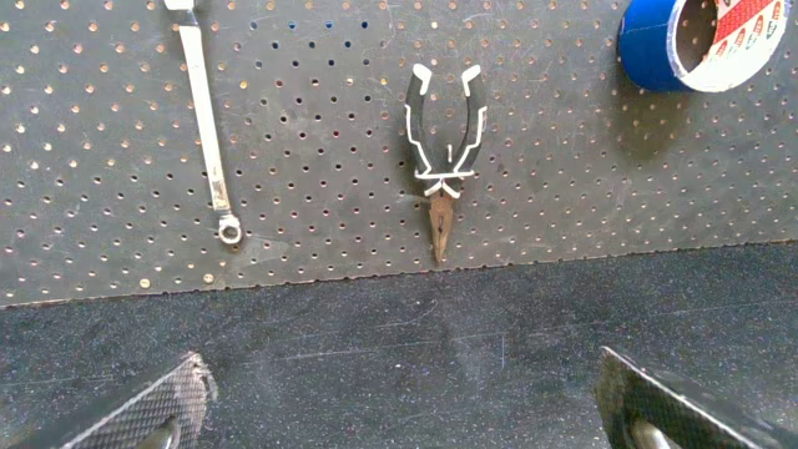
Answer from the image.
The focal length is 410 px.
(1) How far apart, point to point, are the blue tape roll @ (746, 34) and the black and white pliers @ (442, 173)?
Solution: 25.4 centimeters
